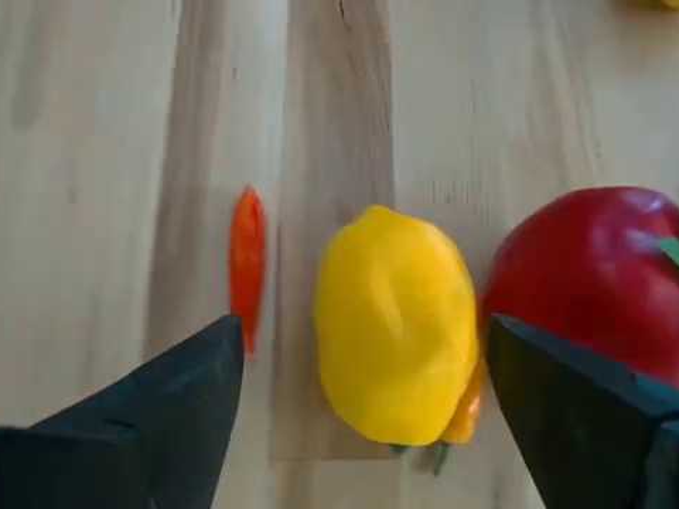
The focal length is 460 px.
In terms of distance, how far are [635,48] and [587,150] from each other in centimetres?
6.0

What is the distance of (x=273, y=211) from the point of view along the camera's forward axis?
0.559ft

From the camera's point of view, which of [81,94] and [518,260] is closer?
[518,260]

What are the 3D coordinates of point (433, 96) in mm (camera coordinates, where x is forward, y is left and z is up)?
(190, -39, 65)

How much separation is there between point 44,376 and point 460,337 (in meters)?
0.133

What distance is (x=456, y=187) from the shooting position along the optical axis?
0.594 ft

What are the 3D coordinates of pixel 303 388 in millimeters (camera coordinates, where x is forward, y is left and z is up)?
(156, 12, -46)

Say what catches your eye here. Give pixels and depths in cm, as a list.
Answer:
- small red pepper (246, 266): 15.6 cm
- oval lemon (395, 324): 11.9 cm
- green-topped tomato (616, 289): 11.1 cm

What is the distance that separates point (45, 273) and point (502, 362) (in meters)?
0.149

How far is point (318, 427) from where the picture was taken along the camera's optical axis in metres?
0.154

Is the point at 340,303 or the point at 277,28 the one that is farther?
the point at 277,28

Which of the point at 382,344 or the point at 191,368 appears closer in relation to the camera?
the point at 191,368

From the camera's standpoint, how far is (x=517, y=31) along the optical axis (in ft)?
0.664

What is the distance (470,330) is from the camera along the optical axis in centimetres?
12.6

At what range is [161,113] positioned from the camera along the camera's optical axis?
17.5cm

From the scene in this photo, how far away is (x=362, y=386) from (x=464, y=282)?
40 mm

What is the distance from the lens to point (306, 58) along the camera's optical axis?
188 mm

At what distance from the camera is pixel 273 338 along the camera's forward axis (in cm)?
15.9
